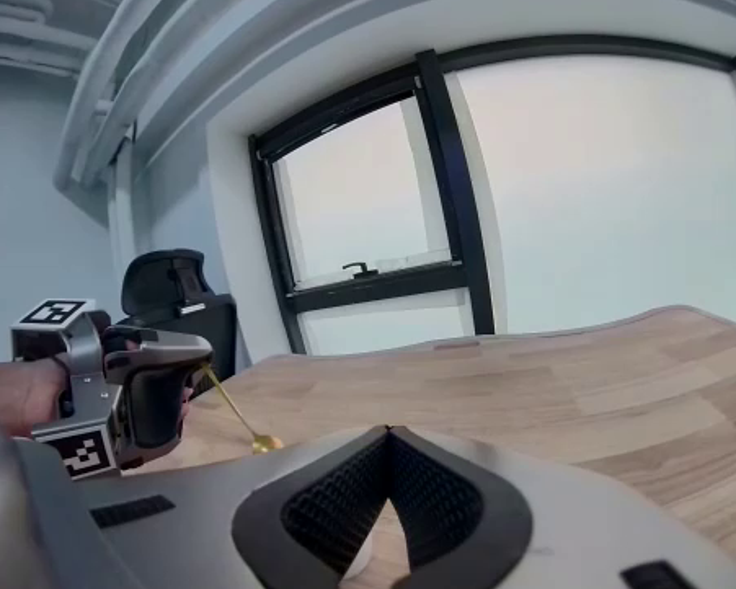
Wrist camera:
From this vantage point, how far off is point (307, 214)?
45.6 inches
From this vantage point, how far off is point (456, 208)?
31.4 inches
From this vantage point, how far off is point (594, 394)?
10.0 inches
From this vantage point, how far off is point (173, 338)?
8.3 inches
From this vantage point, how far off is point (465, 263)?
32.2 inches
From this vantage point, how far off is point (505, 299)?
34.1 inches
